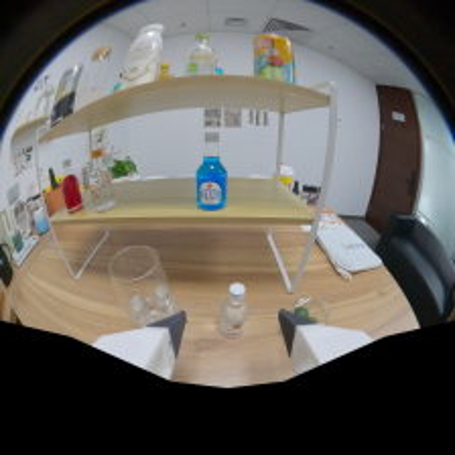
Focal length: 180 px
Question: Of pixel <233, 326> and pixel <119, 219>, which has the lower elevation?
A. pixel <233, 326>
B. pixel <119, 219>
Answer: A.

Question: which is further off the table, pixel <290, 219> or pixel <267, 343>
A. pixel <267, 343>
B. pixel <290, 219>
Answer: B.

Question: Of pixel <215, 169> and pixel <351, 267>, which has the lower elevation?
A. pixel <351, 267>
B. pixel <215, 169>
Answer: A.

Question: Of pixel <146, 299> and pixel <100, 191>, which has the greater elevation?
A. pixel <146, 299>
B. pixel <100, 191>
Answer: B.

